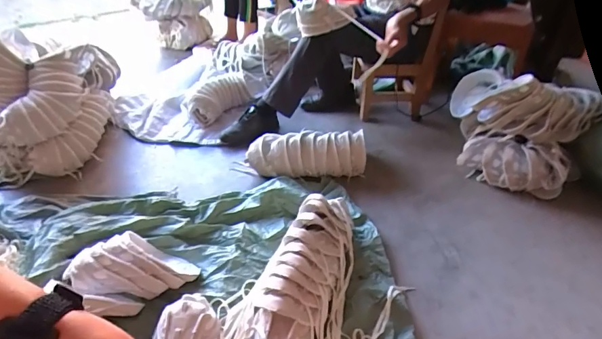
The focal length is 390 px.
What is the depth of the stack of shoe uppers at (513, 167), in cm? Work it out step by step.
Endpoints: (462, 148), (568, 176)
True span: about 36.2 cm
Span in the image = sqrt((568 - 462)^2 + (176 - 148)^2) = 110 px
Depth = focal length * true span / span in the image = 390 * 36.2 / 110 = 128.3 cm
